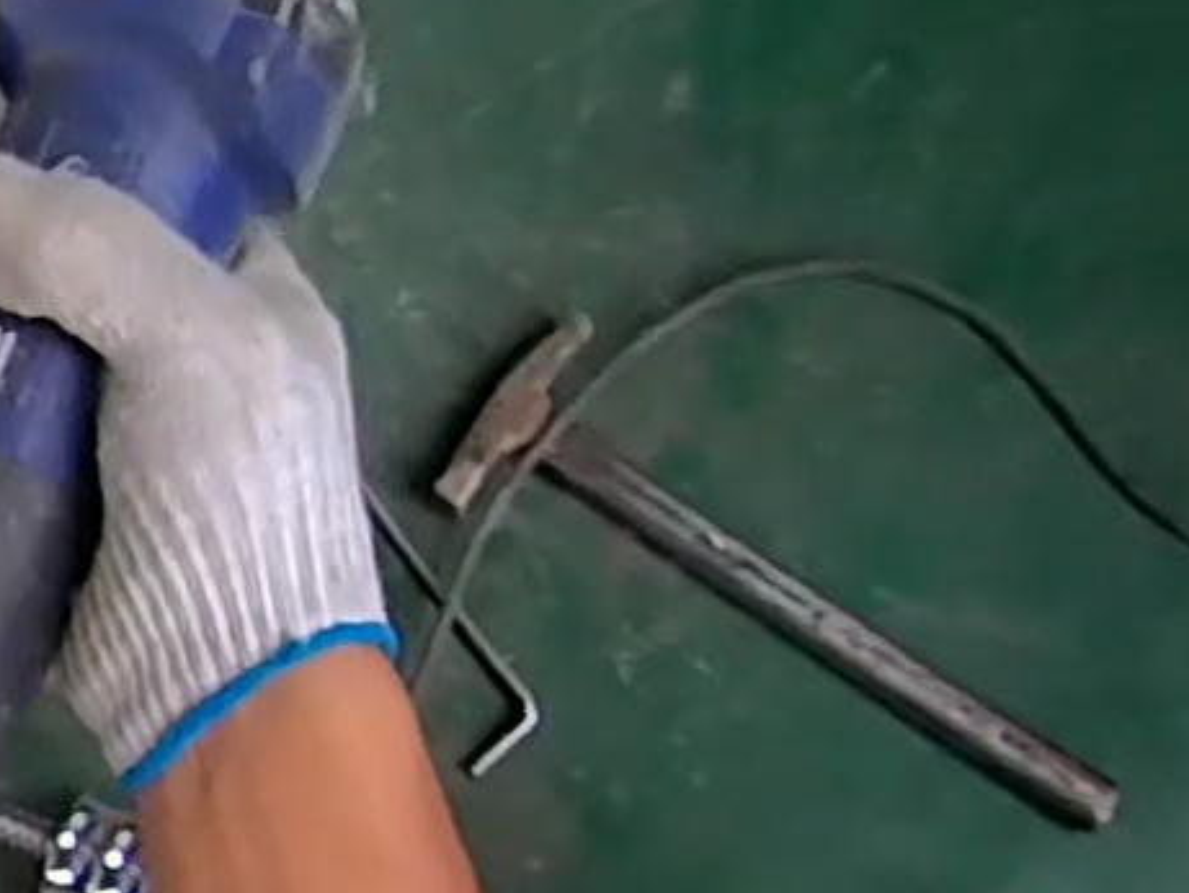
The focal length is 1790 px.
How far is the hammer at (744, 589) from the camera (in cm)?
74.9
